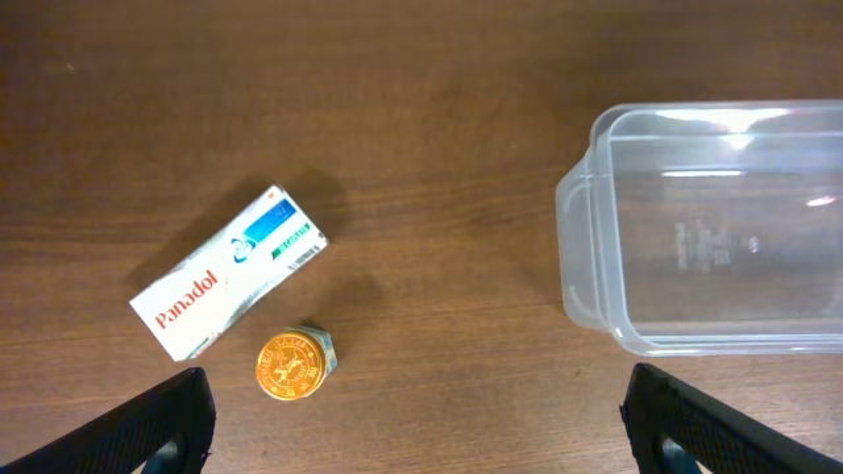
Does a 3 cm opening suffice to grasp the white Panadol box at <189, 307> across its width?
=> no
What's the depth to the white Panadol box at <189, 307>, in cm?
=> 26.9 cm
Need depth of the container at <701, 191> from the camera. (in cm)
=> 32.7 cm
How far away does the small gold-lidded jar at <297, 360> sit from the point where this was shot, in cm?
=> 24.7 cm
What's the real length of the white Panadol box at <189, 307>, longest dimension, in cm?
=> 12.0 cm
